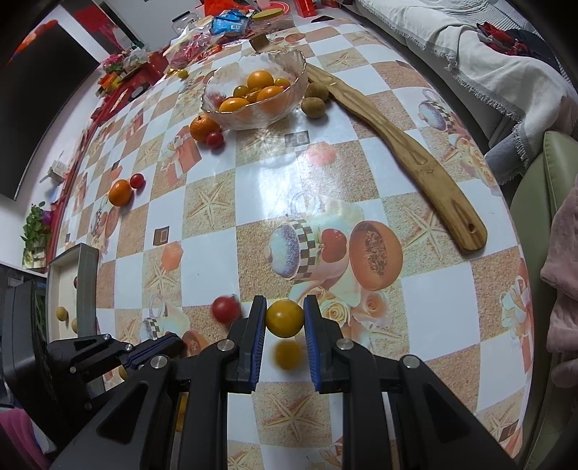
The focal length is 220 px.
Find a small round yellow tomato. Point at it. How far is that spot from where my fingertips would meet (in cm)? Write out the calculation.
Where the fingertips would meet: at (285, 308), depth ≈ 12.9 cm
Small round yellow tomato: at (284, 317), depth ≈ 10.4 cm
Ahead = object depth - fingertip depth = 10.4 - 12.9 = -2.5 cm
Right of the fingertips ≈ -0.1 cm
Down from the fingertips ≈ -0.2 cm
Straight-line distance = √(ahead² + right² + down²) = √((-2.5)² + (-0.1)² + (-0.2)²) = 2.5 cm
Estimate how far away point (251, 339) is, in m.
0.08
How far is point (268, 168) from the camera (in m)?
0.20
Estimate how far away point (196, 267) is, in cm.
19.3
